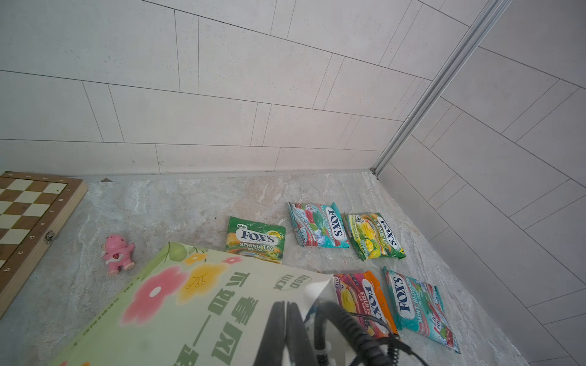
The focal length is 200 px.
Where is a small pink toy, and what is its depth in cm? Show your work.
Pixel: (118, 253)
Endpoints: (118, 235), (118, 272)
Size in the image = 272 − 235 = 37 px
True size ≈ 6.2 cm
Distance = focal length × true size ÷ size in the image = 200 × 6.2 ÷ 37 = 33.5 cm
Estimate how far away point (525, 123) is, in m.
0.504
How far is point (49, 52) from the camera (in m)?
0.331
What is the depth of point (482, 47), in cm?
56.7
